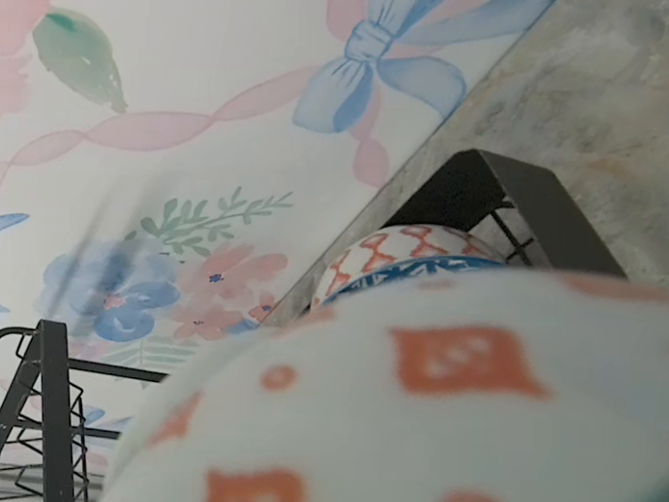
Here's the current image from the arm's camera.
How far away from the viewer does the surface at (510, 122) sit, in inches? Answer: It's 19 inches away.
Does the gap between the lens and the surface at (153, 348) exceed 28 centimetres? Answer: yes
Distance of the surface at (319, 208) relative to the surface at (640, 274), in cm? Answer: Looks like 24 centimetres.
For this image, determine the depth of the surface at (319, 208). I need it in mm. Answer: Around 588 millimetres.
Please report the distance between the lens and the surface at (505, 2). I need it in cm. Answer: It's about 49 centimetres away.
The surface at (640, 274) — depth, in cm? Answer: 41 centimetres, roughly.
